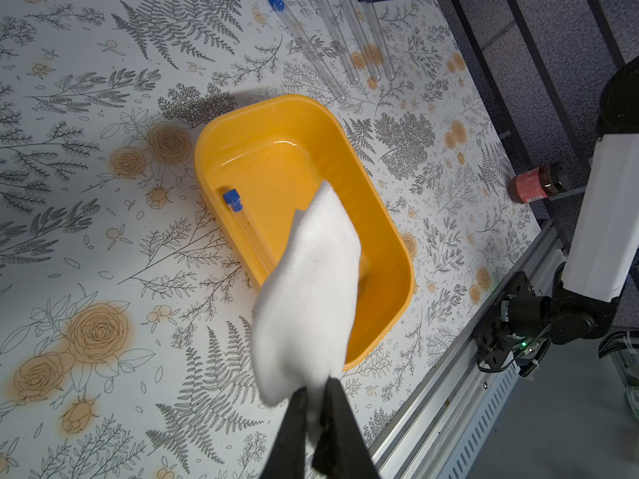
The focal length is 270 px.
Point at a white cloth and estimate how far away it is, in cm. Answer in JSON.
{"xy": [306, 365], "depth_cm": 8.8}
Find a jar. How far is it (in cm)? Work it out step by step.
Location: (535, 185)
Endpoints: (534, 169), (542, 198)
Apparent span = √((542 - 534)² + (198 - 169)²) = 30 px
True span ≈ 5.5 cm
Depth = focal length × true span / apparent span = 270 × 5.5 / 30 = 49.5 cm
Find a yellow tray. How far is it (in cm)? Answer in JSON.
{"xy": [271, 148], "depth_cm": 32.1}
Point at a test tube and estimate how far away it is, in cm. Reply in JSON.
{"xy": [290, 22], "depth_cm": 37.8}
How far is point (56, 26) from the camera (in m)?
0.25
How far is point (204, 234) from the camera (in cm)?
27.1
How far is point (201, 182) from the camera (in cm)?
21.6
